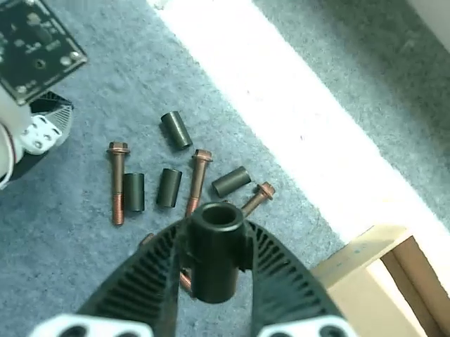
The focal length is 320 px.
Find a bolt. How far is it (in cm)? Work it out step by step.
Pixel: (117, 149)
Edges: (118, 142), (118, 225)
Size in pixels = 225 − 142 = 83 px
Real size ≈ 7.4 cm
Distance from the camera = focal length × real size / size in pixels = 320 × 7.4 / 83 = 28.5 cm
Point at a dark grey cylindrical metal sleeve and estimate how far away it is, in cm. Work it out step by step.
Pixel: (172, 121)
Edges: (168, 113), (185, 147)
Size in pixels = √((185 − 168)² + (147 − 113)²) = 38 px
Real size ≈ 3.5 cm
Distance from the camera = focal length × real size / size in pixels = 320 × 3.5 / 38 = 29.5 cm
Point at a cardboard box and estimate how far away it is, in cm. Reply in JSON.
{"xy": [380, 279], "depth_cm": 32.6}
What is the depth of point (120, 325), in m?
0.071
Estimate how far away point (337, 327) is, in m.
0.074
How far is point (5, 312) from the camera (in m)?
0.267
